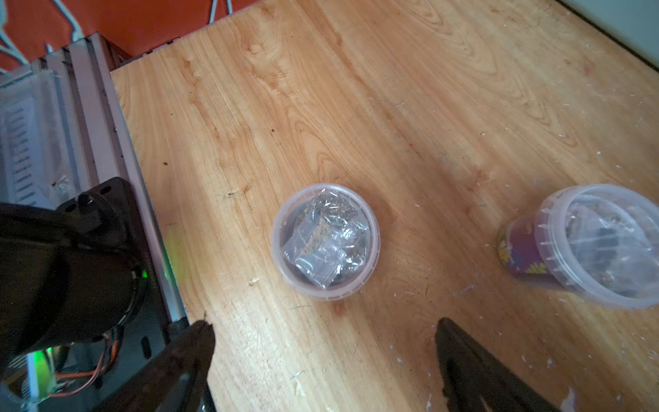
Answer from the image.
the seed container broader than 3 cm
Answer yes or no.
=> yes
